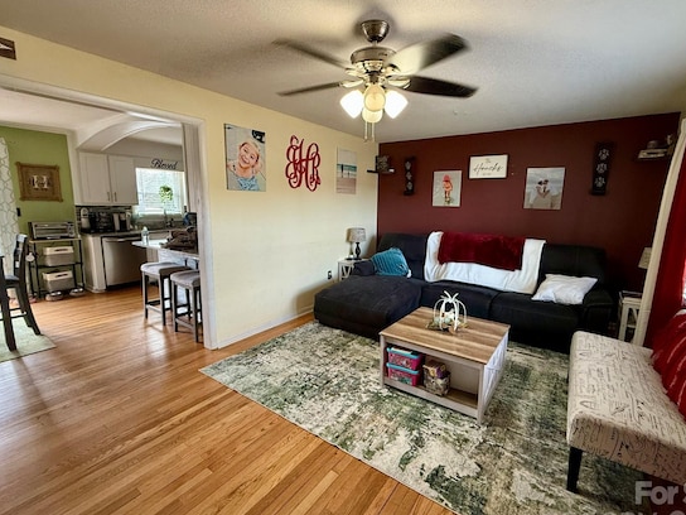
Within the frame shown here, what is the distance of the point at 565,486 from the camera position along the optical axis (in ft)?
5.08

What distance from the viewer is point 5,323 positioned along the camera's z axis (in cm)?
305

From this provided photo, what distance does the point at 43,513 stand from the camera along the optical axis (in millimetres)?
1567

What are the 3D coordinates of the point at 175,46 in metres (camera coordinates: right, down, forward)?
(-1.02, -1.30, 2.01)

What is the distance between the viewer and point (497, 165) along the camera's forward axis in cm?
395

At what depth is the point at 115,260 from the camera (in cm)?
525

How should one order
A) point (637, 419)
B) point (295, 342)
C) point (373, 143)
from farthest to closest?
point (373, 143) → point (295, 342) → point (637, 419)

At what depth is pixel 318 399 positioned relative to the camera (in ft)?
7.61

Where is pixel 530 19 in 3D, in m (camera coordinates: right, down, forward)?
(0.94, -1.18, 1.52)

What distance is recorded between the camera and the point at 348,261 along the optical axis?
14.9 feet

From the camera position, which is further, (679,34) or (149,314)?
(149,314)

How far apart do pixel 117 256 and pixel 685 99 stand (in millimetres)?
7127

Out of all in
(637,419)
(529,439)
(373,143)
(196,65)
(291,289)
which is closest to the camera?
(637,419)

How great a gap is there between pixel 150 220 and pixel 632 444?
22.3 ft

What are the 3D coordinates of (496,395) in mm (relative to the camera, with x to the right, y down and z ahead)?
(1150, 1026, 2327)

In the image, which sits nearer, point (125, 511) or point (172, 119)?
point (125, 511)

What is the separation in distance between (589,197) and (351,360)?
3.21 meters

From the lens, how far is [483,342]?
7.18 ft

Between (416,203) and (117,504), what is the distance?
429cm

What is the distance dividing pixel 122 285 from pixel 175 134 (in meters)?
2.59

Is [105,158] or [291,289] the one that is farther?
[105,158]

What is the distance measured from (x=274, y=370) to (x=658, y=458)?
239 centimetres

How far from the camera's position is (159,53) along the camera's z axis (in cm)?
213
